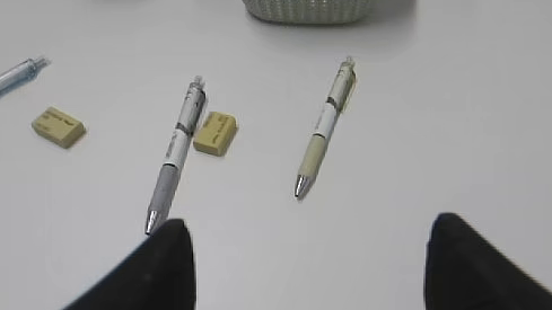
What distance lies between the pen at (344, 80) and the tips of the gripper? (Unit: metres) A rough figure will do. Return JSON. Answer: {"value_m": 0.34}
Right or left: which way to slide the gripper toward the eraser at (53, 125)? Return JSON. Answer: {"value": "left"}
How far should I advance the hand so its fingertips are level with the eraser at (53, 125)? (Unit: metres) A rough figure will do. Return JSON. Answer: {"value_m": 0.29}
